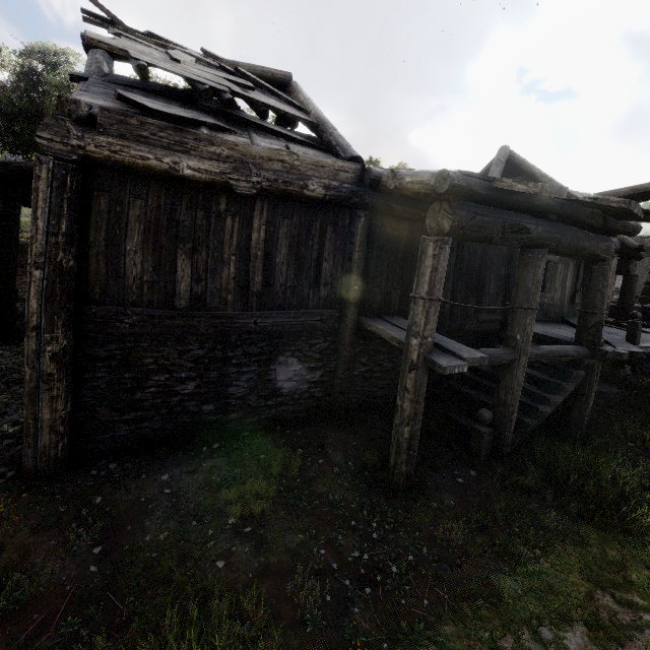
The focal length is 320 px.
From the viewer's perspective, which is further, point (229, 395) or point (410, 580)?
point (229, 395)

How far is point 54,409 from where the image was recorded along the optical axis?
479 cm

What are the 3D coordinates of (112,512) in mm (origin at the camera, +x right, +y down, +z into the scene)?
(-2959, 2606, 4520)

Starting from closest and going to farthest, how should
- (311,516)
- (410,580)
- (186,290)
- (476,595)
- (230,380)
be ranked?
1. (476,595)
2. (410,580)
3. (311,516)
4. (186,290)
5. (230,380)

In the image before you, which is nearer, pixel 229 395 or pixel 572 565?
pixel 572 565

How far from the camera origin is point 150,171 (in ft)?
16.2

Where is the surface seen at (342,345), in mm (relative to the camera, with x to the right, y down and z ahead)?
(379, 444, 6930)

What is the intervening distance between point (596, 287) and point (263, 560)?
7.88 metres

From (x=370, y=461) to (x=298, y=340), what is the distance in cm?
261

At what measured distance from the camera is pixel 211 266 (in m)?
5.55

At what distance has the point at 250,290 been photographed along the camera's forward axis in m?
5.81

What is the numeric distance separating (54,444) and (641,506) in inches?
365

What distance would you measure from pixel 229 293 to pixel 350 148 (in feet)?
12.3

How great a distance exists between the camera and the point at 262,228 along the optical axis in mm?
5809

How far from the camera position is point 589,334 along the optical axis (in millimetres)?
6895

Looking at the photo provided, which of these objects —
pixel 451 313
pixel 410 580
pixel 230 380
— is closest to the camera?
pixel 410 580

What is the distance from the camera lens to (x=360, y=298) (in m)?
6.86

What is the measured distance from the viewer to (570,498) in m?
5.49

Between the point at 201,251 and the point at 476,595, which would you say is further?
the point at 201,251

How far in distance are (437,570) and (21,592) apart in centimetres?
469

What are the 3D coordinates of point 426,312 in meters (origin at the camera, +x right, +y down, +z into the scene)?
(1.52, -0.19, 4.89)

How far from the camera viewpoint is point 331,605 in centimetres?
358

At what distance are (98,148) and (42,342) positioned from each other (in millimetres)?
2856
